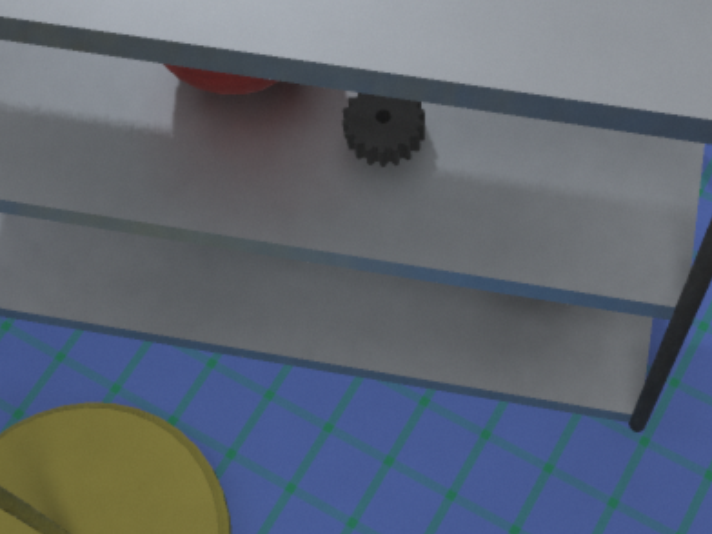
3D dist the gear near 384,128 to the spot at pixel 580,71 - 168 millimetres
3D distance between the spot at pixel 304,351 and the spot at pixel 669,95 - 341 millimetres
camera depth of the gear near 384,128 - 555 millimetres
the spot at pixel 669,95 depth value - 392 millimetres
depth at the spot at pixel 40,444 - 676 millimetres
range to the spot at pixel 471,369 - 676 millimetres
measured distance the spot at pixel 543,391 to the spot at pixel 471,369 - 42 millimetres
